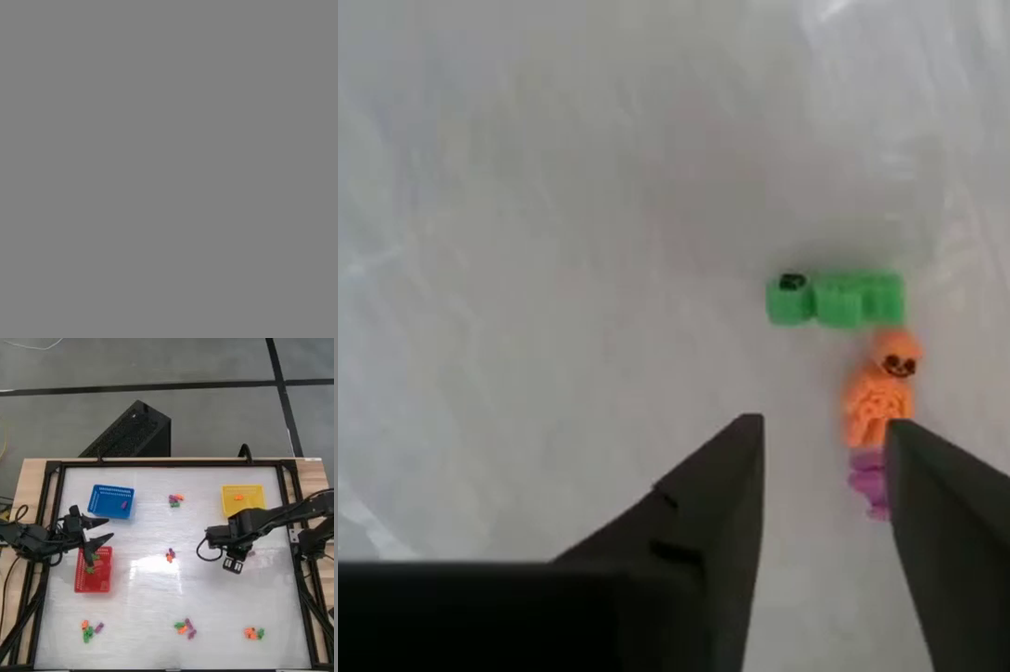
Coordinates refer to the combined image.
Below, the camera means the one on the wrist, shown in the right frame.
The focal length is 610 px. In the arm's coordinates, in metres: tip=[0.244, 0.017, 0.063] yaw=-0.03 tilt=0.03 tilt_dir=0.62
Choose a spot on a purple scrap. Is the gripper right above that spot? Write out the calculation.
Purple scrap: pixel (868, 479)
Spot straight below the gripper: (800, 336)
Gap right in the picture ~ 0.020 m
Gap up in the picture ~ -0.041 m
Picture right, in the arm's axes = (cos(yaw), sin(yaw)) = (cos(-0.03), sin(-0.03)) = (1.000, -0.030)
Picture up, in the arm's axes = (-sin(yaw), cos(yaw)) = (0.030, 1.000)
Move = gap right * picture right + gap up * picture up = 0.020 * (1.000, -0.030) + (-0.041) * (0.030, 1.000) = (0.019, -0.042) m
New position = tip + move = (0.244, 0.017) + (0.019, -0.042) = (0.263, -0.025) m
Distance to move = sqrt(0.019**2 + (-0.042)**2) = 0.046 m
Lined up (within 0.02 m)? 0.046 >= 0.02, so no
